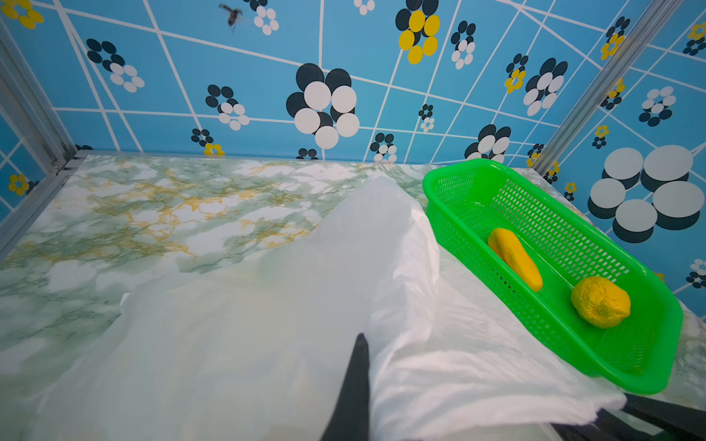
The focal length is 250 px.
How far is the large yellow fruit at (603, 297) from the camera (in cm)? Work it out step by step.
Real size: about 7.0 cm
Edge pixels: (588, 321), (613, 283)
Size in pixels = sqrt((613 - 588)^2 + (321 - 283)^2) = 45 px
Depth = focal length * real size / size in pixels = 250 * 7.0 / 45 = 38.9 cm
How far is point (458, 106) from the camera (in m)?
0.620
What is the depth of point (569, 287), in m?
0.470
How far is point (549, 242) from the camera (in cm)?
49.9
